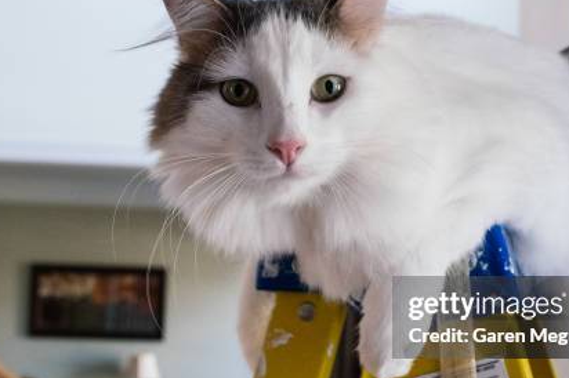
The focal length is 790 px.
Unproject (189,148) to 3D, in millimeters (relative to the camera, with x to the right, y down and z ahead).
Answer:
(-60, -26, 509)

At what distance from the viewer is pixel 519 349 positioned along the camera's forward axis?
0.47 meters

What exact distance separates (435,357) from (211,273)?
4555 mm

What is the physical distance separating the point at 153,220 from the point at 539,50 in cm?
422

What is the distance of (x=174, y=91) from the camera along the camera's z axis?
55 centimetres

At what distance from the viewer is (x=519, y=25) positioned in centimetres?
86

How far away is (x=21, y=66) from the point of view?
112 inches

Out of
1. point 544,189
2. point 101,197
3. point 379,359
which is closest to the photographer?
point 379,359

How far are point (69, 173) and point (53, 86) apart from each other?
1.05m

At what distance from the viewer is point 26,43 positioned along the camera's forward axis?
2.78 m

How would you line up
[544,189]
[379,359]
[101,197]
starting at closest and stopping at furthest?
1. [379,359]
2. [544,189]
3. [101,197]

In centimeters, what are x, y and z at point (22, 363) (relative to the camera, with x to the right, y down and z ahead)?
(-162, 108, 492)

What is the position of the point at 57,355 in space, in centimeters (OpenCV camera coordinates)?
(-141, 103, 493)

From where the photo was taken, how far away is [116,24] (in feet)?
7.69

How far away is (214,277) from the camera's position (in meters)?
4.99

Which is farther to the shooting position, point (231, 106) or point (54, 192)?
point (54, 192)

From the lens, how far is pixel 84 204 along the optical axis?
4.55 meters

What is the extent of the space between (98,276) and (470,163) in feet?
15.4

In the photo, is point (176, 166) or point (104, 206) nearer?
point (176, 166)

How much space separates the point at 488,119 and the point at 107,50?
7.07 ft

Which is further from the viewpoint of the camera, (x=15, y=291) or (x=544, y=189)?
(x=15, y=291)

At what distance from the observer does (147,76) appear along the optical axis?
2.48 meters

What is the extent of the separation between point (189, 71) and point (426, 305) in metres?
0.23
